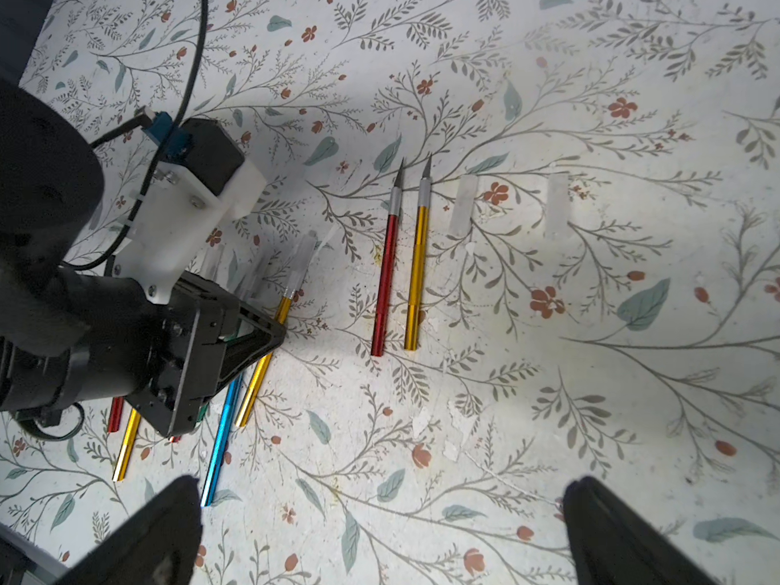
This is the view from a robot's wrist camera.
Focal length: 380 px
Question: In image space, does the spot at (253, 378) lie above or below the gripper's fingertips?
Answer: above

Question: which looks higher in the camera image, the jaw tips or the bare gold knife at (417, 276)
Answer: the bare gold knife at (417, 276)

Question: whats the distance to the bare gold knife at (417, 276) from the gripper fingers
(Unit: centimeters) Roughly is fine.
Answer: 17

